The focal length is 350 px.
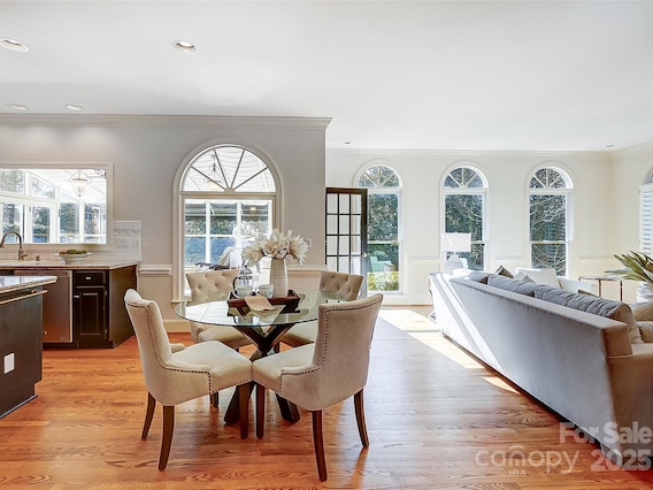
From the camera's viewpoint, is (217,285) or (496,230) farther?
(496,230)

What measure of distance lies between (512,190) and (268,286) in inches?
212

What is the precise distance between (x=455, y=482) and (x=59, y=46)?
12.8 ft

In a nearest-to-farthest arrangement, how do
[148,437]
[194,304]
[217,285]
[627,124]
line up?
1. [148,437]
2. [194,304]
3. [217,285]
4. [627,124]

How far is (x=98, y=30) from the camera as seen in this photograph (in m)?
2.38

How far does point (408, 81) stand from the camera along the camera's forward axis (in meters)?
3.28

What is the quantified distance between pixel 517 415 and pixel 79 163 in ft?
16.5

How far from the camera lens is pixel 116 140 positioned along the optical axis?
414cm

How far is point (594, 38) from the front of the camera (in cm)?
263

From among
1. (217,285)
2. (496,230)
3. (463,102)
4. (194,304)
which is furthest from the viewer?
(496,230)

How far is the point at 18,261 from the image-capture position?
3893 mm

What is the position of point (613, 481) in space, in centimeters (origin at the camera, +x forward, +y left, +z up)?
(183, -144, -119)

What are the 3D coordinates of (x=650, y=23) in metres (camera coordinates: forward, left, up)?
(2.48, -2.19, 1.50)

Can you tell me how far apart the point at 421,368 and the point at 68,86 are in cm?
427

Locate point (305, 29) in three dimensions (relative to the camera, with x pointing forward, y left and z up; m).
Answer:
(2.44, 0.15, 1.50)

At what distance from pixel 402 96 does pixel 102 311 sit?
3.87 m

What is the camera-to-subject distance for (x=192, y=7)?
2173mm

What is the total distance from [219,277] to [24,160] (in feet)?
10.1

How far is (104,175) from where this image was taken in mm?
4137

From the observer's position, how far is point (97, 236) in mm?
4163

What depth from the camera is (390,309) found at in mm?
5704

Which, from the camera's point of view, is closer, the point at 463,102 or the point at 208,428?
the point at 208,428

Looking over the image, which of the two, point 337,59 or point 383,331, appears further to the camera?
point 383,331
